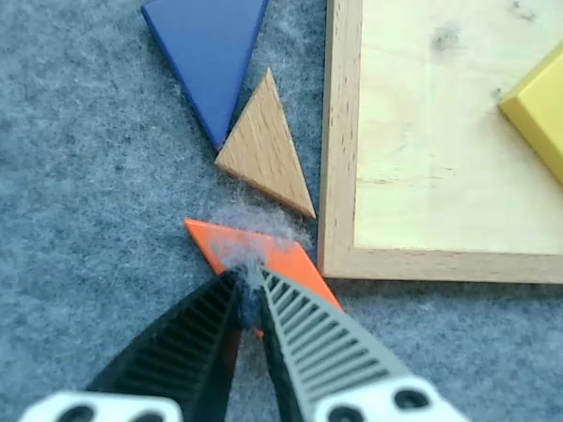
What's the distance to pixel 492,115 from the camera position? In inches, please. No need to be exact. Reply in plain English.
The range from the camera to pixel 492,115 is 6 inches.
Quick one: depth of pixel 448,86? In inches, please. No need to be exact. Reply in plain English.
Looking through the camera, pixel 448,86 is about 6 inches away.
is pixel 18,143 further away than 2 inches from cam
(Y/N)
Y
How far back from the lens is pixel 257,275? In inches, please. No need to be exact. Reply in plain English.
The estimated depth of pixel 257,275 from the camera is 5 inches.
